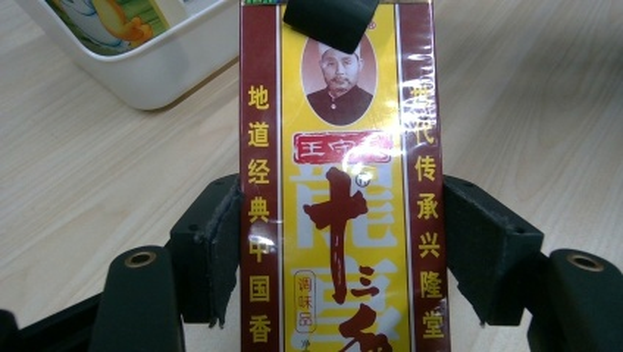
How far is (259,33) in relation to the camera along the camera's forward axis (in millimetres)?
89

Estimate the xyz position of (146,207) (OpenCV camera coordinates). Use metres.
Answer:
(-0.095, 0.018, 0.181)

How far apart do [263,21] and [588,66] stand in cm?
24.9

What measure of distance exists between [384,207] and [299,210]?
0.071ft

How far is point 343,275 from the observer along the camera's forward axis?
0.254 feet

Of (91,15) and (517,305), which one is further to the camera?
(91,15)

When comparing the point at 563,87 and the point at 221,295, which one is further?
the point at 563,87

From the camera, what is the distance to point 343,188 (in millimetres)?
82

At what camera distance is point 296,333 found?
75 millimetres

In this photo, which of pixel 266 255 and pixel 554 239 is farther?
pixel 554 239

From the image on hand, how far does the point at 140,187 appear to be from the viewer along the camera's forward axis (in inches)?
7.47

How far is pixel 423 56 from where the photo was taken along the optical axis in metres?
0.087

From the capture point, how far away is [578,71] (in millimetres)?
221

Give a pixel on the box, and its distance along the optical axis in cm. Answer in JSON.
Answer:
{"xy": [341, 169], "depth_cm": 8.3}

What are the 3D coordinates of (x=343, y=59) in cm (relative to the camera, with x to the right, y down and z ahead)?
(0.9, -3.2, 8.7)

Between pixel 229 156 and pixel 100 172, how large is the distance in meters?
0.081

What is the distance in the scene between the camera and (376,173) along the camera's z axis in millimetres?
83

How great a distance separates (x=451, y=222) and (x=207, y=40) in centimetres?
19.7
